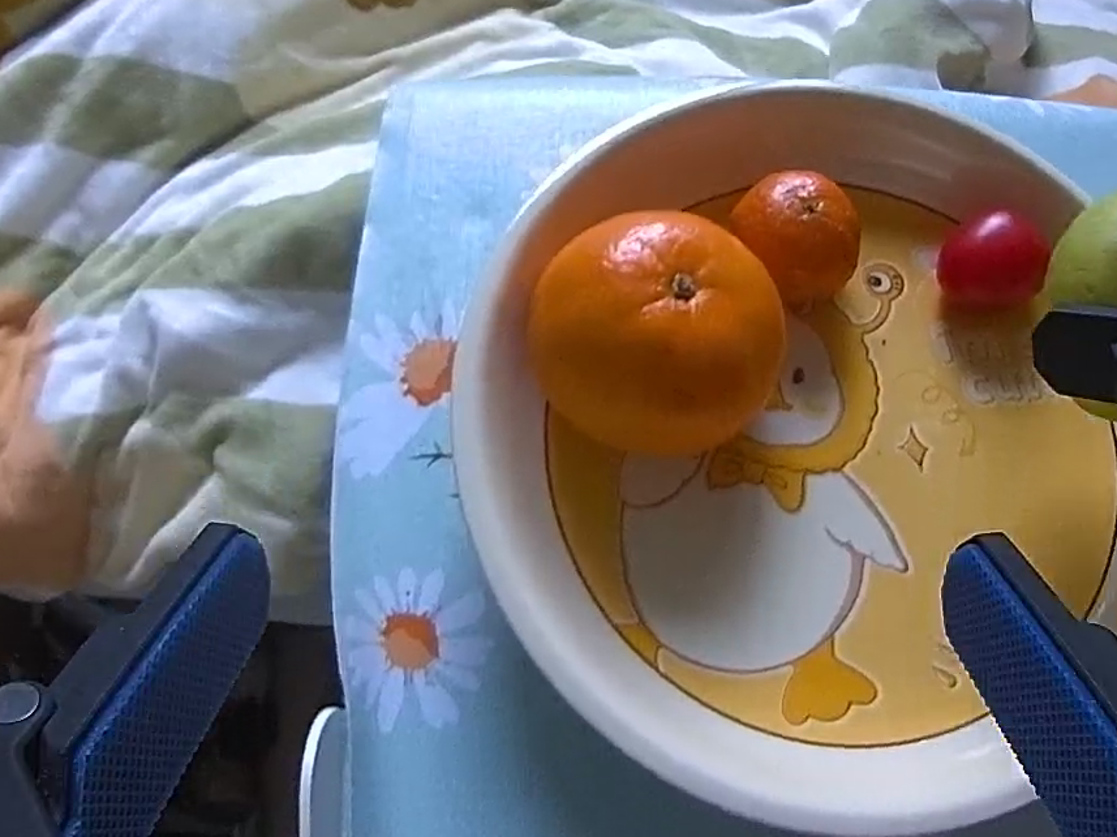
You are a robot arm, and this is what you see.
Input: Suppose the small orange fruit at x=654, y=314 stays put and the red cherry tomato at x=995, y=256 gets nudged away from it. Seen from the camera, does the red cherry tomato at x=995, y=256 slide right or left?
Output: Right
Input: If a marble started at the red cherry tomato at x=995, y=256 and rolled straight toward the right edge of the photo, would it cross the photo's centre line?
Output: No
